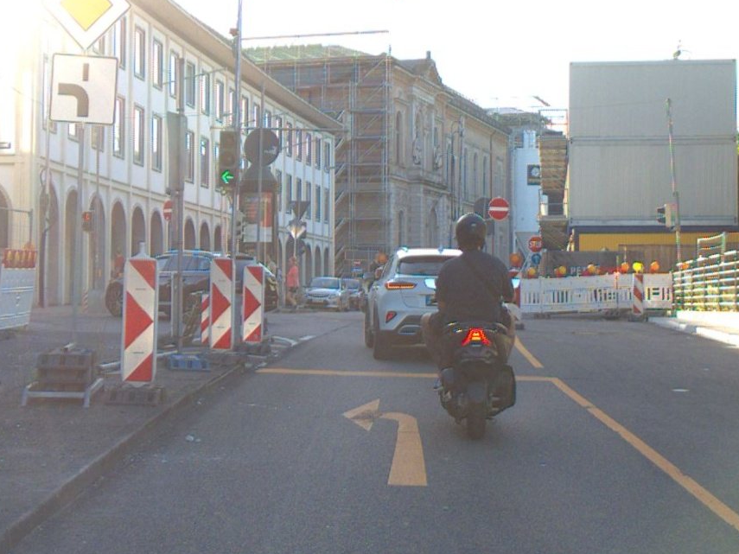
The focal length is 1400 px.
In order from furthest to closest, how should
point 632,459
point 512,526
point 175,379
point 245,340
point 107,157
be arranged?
1. point 107,157
2. point 245,340
3. point 175,379
4. point 632,459
5. point 512,526

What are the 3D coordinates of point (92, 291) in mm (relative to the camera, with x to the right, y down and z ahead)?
(-7901, 405, 39663)

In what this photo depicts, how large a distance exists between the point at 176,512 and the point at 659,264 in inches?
1304

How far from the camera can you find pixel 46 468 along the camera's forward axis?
8458 mm

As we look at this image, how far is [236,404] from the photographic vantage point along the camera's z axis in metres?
13.0

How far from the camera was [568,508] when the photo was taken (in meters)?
8.15

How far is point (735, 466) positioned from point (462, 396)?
2133mm

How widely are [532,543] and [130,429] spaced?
13.1 feet

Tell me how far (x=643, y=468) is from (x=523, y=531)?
2552mm

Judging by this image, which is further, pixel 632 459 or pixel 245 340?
pixel 245 340

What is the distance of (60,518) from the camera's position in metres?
7.47

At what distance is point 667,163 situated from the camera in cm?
5129

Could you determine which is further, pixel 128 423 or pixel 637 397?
pixel 637 397

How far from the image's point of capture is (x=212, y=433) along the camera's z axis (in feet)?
37.4

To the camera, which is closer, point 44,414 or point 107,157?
point 44,414

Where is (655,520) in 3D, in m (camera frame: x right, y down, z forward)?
(1.60, 1.29, 7.89)

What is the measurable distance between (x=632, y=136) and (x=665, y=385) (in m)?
36.6

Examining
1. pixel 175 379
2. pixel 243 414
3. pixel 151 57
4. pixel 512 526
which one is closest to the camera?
pixel 512 526

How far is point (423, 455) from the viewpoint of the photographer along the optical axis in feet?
33.1

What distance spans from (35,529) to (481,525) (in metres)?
2.36

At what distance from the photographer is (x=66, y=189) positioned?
44.7 metres

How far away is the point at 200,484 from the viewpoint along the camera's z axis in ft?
28.6

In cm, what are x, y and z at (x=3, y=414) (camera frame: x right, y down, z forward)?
(-286, 102, 1089)
